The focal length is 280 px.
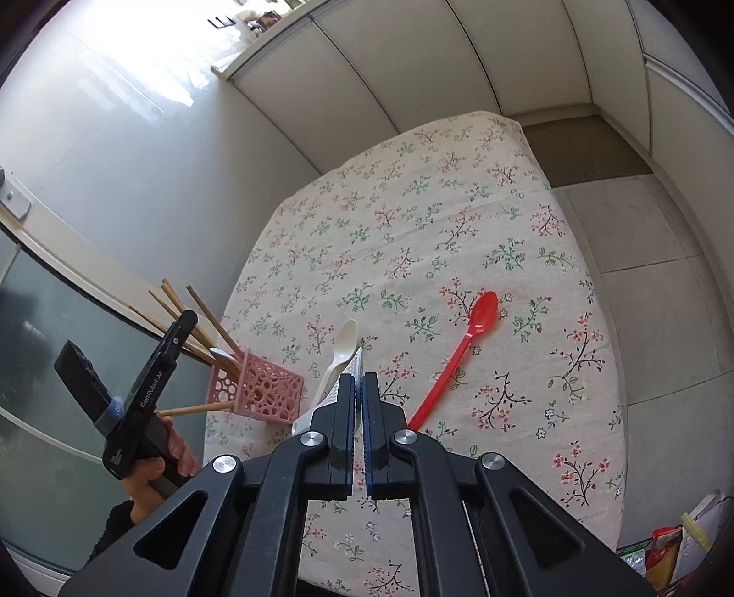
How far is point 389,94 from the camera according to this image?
777 mm

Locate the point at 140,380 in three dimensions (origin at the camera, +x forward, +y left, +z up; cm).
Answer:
(17.8, 18.3, -5.9)

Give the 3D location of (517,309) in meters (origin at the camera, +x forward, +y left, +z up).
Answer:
(0.253, -0.161, 0.001)

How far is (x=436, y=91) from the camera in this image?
0.731 metres

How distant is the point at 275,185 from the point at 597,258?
40.55 inches

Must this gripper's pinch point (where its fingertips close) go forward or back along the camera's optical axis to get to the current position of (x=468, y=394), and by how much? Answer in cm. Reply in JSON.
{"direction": "forward", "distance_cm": 11.8}

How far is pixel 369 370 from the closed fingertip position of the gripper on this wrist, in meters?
0.198

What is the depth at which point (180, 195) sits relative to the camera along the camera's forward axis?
605 mm

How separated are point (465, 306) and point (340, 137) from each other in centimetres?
98.5

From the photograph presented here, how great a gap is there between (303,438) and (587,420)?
237 millimetres

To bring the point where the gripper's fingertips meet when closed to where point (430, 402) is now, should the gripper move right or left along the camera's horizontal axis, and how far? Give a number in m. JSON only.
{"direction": "right", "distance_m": 0.070}

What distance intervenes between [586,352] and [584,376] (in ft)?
0.072

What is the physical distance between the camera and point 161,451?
0.616 ft

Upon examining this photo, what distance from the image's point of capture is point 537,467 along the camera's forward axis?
177 millimetres

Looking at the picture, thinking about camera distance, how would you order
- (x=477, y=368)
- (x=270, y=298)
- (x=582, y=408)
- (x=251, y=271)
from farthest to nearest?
(x=251, y=271), (x=270, y=298), (x=477, y=368), (x=582, y=408)

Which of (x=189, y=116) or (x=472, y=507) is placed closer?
(x=472, y=507)

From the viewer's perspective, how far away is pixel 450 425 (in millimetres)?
242

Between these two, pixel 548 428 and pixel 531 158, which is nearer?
pixel 548 428

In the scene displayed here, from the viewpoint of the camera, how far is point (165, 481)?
0.182 meters

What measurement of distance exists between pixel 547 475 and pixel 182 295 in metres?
0.757

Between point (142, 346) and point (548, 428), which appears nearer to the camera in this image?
point (548, 428)

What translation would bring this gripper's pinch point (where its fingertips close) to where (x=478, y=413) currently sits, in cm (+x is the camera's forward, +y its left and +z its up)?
(10.2, -11.0, -6.0)

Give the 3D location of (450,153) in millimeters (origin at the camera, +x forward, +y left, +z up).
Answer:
(425, -163, 278)

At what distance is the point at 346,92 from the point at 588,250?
0.920 m

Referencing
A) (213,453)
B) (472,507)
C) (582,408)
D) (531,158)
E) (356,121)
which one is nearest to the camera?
(472,507)

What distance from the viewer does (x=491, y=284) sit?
281 millimetres

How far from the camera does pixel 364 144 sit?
3.248 feet
